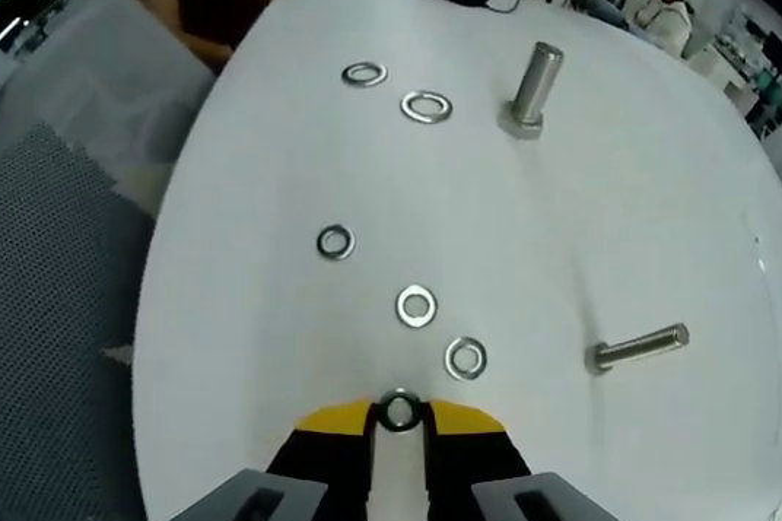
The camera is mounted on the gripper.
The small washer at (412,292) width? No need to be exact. 2cm
